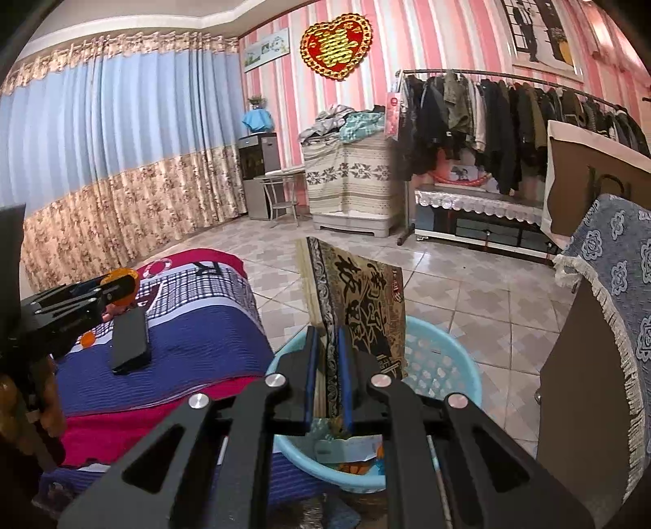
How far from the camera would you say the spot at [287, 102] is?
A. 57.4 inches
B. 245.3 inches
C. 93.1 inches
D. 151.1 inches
C
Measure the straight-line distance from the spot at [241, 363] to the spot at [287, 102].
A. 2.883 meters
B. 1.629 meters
A
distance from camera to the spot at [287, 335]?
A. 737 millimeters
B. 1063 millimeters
B
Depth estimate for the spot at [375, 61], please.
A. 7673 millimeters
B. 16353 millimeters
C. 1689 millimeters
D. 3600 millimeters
C
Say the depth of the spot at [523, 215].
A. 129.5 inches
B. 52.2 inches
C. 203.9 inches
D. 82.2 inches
B
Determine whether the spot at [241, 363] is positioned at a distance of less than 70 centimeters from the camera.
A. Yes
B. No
A
